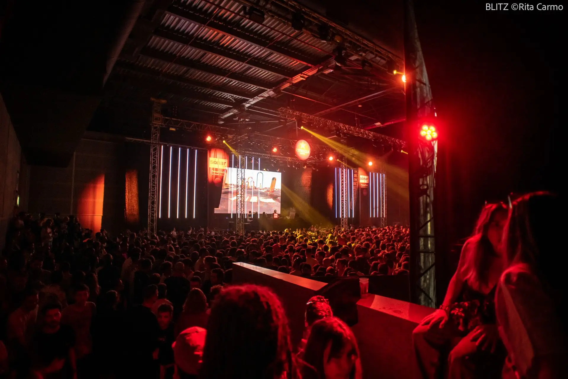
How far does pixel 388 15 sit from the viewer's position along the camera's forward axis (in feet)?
18.1

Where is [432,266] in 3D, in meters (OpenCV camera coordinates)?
(2.16, 1.13, 4.78)

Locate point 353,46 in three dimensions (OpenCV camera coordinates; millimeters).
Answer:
(1866, -3823, 8727)

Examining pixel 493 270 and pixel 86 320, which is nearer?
pixel 493 270

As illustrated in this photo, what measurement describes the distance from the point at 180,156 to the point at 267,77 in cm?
942

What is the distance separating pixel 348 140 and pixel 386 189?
6365 millimetres

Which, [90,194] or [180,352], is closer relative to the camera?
[180,352]

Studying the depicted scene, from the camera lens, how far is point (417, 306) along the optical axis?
252 centimetres

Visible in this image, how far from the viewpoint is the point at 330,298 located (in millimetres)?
2488

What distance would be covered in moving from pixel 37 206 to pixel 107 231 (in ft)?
10.0

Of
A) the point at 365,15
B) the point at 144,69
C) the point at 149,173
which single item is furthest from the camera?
the point at 149,173

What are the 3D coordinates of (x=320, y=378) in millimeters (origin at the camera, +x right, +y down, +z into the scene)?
(180, 930, 1611)

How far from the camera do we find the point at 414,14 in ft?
12.6

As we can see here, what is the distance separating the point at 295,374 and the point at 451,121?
10.1 feet

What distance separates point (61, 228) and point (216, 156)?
32.7 feet

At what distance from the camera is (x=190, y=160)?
62.8ft

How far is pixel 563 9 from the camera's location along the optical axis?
2.48 meters

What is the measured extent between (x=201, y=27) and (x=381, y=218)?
18.1 m

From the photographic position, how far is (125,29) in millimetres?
4098

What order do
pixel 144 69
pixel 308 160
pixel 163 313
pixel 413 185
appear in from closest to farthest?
pixel 163 313, pixel 413 185, pixel 144 69, pixel 308 160

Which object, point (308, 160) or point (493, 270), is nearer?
point (493, 270)

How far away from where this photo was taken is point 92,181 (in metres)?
16.0

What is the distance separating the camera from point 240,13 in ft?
25.2
